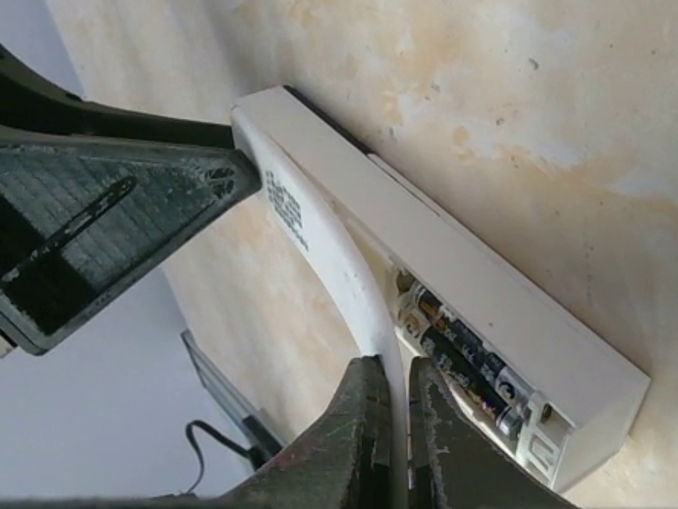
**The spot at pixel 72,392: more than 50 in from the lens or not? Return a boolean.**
false

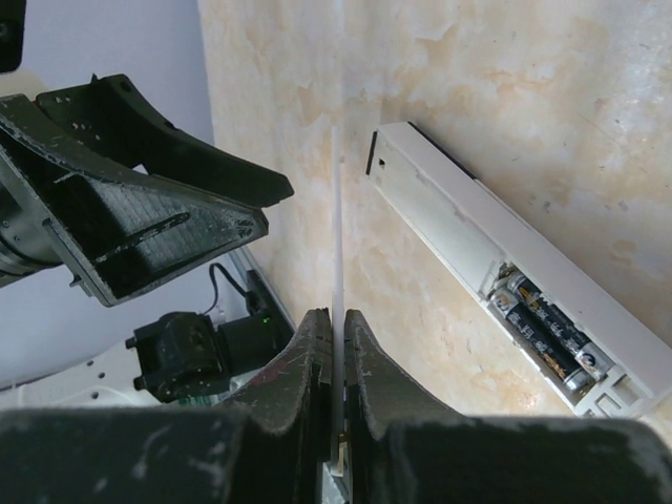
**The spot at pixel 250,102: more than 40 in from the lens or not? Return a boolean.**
false

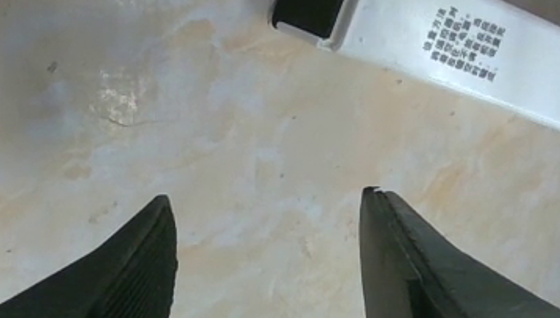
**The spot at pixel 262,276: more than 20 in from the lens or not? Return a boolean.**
false

